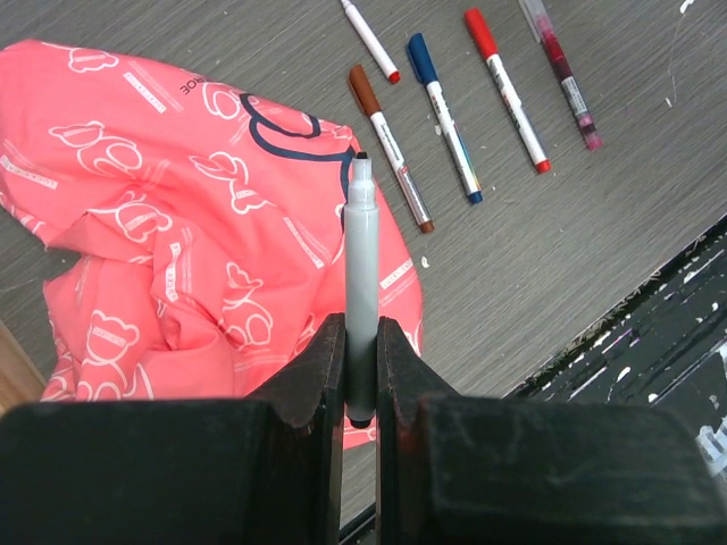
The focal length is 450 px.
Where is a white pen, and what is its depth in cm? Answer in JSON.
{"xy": [361, 209], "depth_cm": 11.0}
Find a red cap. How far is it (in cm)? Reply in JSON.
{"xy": [475, 22], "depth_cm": 34.7}
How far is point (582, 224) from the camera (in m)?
0.343
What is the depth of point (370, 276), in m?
0.118
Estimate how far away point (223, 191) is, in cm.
28.7
